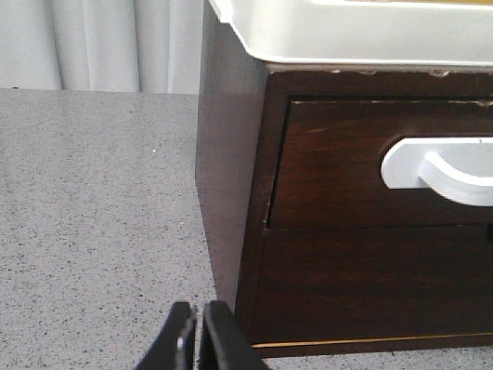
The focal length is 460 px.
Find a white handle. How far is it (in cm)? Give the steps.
Location: (455, 166)
Endpoints: (439, 138), (439, 193)
Apparent span = 193 − 138 = 55 px
True span ≈ 2.9 cm
Distance = focal length × true span ÷ apparent span = 460 × 2.9 ÷ 55 = 24.3 cm
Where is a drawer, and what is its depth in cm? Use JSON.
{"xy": [329, 185], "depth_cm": 24.9}
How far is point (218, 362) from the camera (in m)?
0.085
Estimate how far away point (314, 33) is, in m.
0.211
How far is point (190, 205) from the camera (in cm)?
47.9
